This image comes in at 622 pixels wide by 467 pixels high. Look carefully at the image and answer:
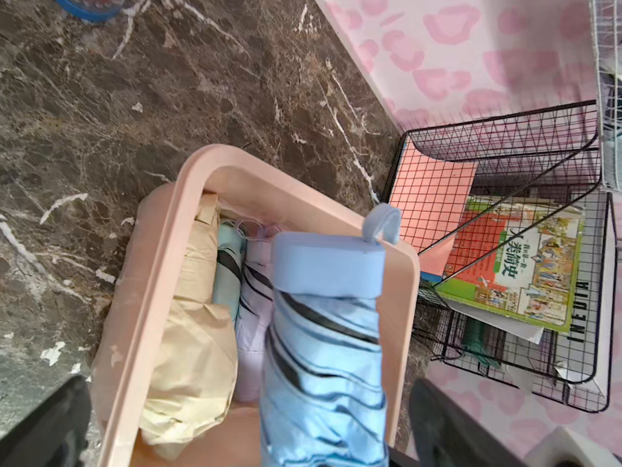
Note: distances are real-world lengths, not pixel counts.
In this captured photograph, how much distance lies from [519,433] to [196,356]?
0.736 metres

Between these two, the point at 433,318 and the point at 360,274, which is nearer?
the point at 360,274

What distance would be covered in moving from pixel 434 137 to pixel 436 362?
1.521 ft

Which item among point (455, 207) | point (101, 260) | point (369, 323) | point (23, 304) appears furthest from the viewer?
point (455, 207)

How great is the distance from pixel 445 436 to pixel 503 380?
78.2 cm

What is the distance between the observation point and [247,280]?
32.6cm

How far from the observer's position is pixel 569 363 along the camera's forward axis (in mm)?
538

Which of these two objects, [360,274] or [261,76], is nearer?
[360,274]

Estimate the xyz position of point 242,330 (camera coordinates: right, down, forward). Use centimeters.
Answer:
(-7.1, 9.0, 32.3)

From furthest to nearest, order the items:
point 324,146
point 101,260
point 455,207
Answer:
point 455,207 → point 324,146 → point 101,260

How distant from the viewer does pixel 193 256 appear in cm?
23.3

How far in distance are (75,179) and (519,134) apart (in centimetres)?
63.5

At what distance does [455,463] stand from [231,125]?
338 millimetres

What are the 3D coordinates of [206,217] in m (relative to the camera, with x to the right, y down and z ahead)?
(-0.085, -0.012, 0.248)

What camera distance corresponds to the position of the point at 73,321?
0.819 feet

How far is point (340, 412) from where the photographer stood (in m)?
0.140

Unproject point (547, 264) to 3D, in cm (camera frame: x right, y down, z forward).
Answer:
(34.6, 4.0, 57.4)

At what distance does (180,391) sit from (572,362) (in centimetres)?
55.0

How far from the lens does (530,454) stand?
0.182 metres

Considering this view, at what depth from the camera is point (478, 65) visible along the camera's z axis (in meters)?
0.510

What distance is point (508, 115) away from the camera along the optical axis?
1.803 ft

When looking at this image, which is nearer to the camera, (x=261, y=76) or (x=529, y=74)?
(x=261, y=76)

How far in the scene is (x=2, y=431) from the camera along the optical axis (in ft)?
0.717
